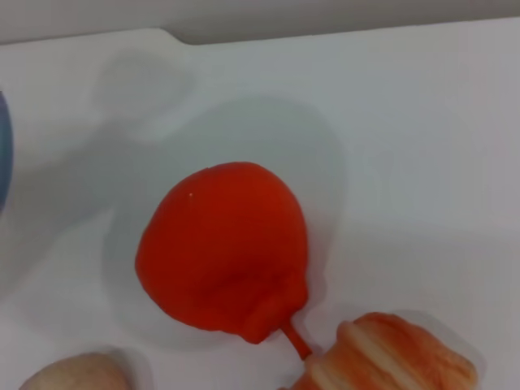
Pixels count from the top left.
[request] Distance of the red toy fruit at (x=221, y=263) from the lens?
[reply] 21.6cm.
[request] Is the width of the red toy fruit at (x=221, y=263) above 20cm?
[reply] No.
